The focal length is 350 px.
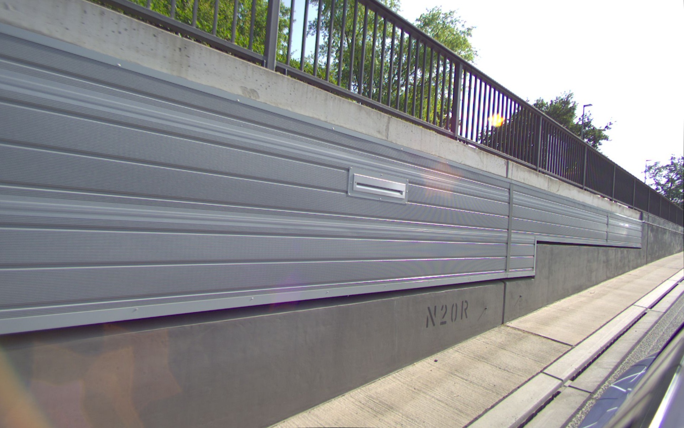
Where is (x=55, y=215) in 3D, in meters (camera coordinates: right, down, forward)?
(-1.28, 0.02, 1.60)

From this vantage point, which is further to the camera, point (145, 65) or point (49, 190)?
point (145, 65)

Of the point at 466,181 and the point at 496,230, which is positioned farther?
the point at 496,230

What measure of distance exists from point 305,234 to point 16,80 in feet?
5.47

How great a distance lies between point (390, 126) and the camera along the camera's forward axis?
3.13 metres

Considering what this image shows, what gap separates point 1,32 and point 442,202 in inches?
131

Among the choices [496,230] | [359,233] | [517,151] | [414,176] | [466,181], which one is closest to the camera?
[359,233]

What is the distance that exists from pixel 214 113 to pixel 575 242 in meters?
6.61

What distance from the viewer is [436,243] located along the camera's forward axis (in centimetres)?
355

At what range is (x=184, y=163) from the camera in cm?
196

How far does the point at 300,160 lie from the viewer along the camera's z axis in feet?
8.14

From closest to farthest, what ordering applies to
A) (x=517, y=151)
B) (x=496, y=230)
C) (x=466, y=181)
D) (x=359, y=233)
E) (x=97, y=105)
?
(x=97, y=105), (x=359, y=233), (x=466, y=181), (x=496, y=230), (x=517, y=151)

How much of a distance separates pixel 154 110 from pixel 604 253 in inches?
354

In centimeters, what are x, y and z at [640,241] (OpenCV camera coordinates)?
(854, 85, 997)

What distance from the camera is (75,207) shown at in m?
1.66

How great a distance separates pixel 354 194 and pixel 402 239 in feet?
2.26

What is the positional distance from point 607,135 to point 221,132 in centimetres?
4825

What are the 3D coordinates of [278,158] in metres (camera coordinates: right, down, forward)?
(-0.40, -0.33, 2.37)

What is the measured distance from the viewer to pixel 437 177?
3.56 metres

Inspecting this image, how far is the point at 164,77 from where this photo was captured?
1.89 metres

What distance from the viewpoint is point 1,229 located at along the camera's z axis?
4.90 ft

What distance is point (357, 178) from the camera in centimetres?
281

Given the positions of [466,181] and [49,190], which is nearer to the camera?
[49,190]
